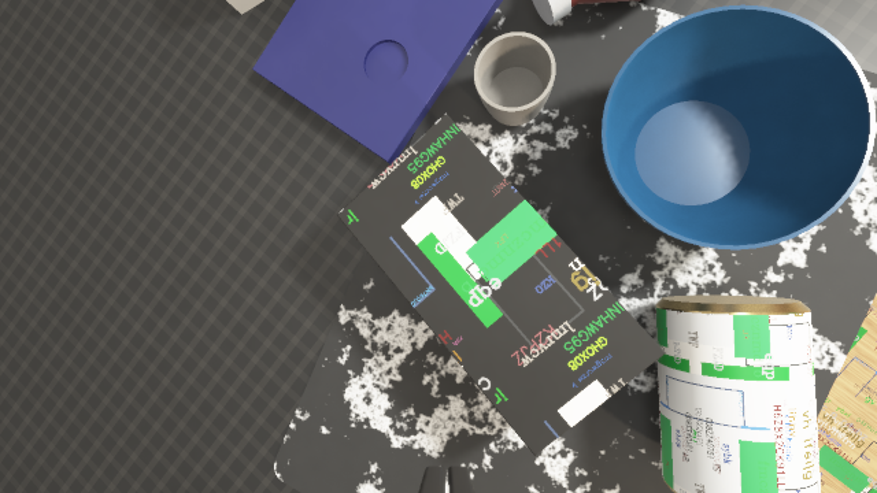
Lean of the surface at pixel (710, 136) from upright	90 deg
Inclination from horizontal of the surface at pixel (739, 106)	52 deg
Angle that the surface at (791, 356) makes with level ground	22 deg
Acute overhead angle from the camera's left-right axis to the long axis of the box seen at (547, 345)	49 deg
